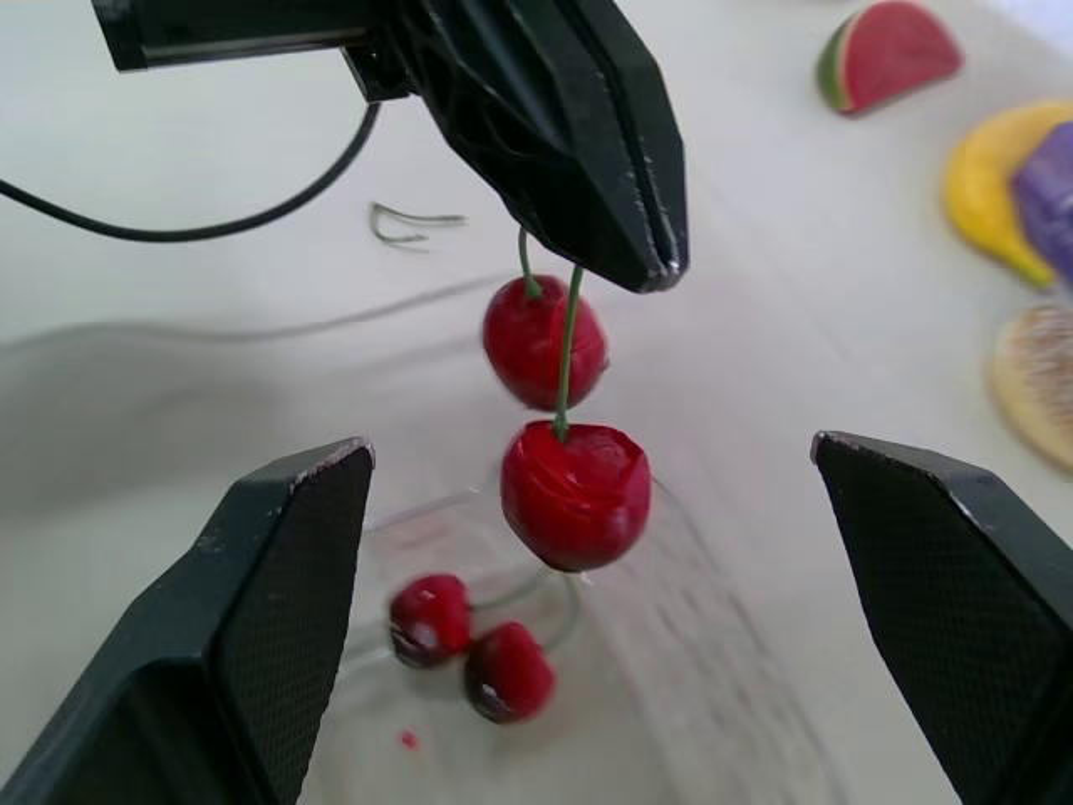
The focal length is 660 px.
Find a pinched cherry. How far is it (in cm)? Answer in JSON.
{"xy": [575, 495], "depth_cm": 10.8}
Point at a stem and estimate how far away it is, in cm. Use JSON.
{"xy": [560, 426], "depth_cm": 11.7}
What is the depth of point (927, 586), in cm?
7.4
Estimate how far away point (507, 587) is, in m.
0.26
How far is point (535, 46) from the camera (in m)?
0.09
